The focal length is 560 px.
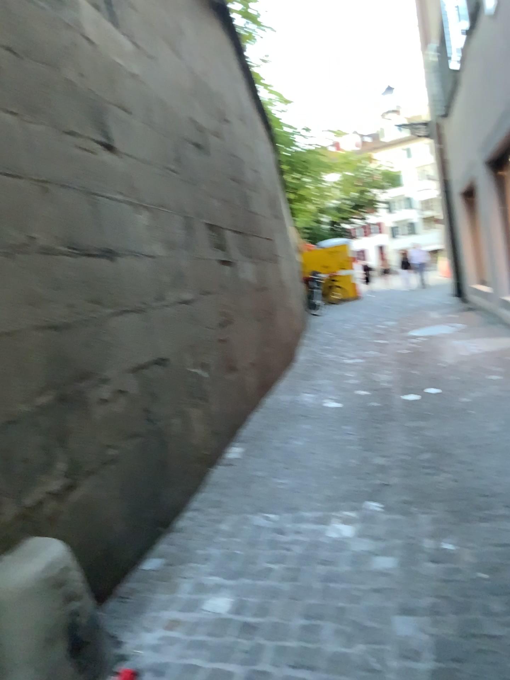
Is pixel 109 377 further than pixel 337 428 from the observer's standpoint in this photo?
No

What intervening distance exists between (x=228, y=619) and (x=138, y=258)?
174 centimetres

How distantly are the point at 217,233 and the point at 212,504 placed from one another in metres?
1.96

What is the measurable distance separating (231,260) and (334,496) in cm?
206

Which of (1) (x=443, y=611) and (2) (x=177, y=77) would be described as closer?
(1) (x=443, y=611)

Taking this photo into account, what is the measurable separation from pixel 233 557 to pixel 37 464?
0.94m

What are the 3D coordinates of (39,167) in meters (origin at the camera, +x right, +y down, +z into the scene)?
(-0.92, -0.71, 2.41)

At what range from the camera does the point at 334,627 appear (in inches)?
76.1

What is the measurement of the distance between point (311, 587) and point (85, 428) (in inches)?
44.7

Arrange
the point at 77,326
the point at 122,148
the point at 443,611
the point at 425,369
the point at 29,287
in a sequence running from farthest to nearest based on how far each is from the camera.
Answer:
the point at 425,369 > the point at 122,148 > the point at 77,326 > the point at 29,287 > the point at 443,611

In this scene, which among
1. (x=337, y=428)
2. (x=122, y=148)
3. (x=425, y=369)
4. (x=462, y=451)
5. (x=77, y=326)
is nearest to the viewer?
(x=77, y=326)

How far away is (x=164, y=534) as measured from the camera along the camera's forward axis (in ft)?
9.02

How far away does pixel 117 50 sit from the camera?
343 centimetres

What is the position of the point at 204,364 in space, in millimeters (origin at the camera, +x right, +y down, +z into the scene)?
(-303, 193, 3459)

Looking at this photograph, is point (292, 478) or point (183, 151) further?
point (183, 151)

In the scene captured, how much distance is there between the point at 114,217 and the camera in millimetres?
2771

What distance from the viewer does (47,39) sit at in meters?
2.55

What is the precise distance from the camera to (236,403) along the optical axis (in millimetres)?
4082

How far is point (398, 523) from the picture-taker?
2.56 m

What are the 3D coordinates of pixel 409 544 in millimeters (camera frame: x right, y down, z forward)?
(653, 892, 2365)

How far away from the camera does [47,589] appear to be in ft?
5.88

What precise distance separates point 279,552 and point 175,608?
52 cm

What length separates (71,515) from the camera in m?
2.34
